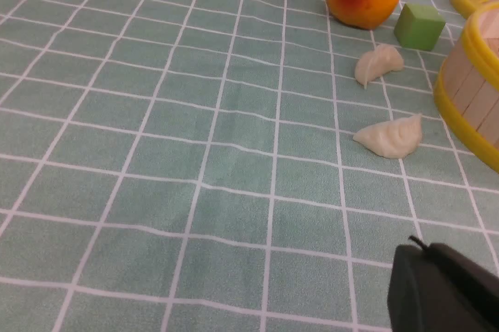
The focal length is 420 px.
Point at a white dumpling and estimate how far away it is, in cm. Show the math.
Pixel: (391, 137)
Endpoints: (364, 146), (422, 133)
Apparent size = √((422 - 364)² + (146 - 133)²) = 59 px
Actual size ≈ 4.6 cm
Depth = focal length · actual size / apparent size = 420 · 4.6 / 59 = 32.7 cm
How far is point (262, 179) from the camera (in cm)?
27.6
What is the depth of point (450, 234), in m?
0.271
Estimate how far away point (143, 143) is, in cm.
28.0
